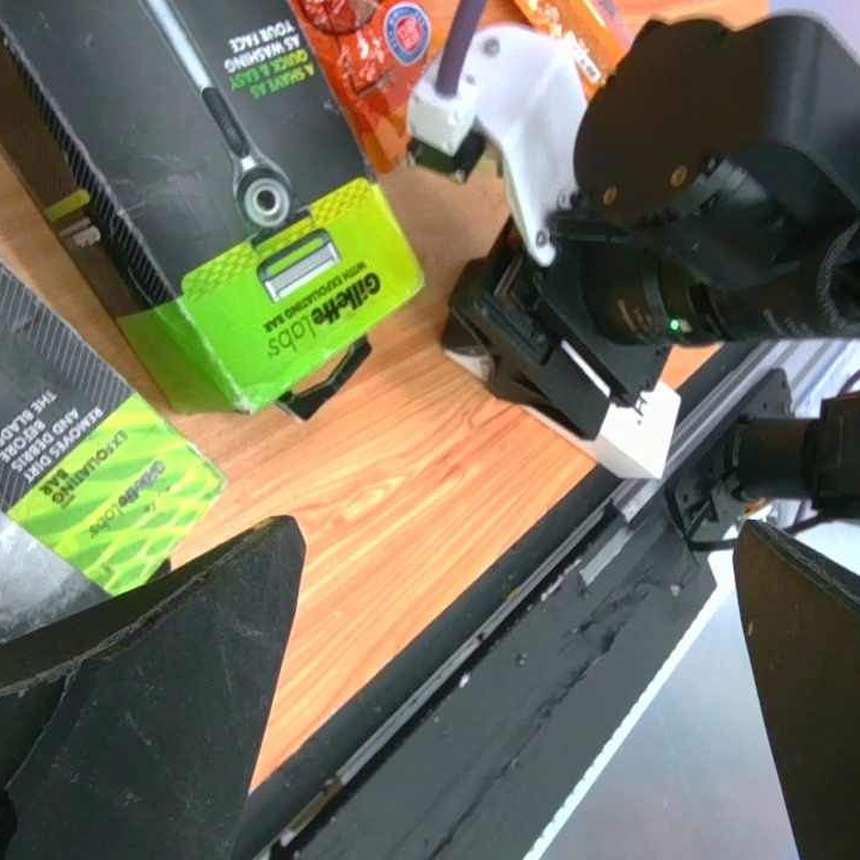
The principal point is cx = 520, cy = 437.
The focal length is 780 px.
1. Find the displacement vector from the gripper fingertips to the small orange packet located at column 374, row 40, in meters, with components along the camera axes, x right, y down, z forward.
(-0.062, -0.189, 0.180)
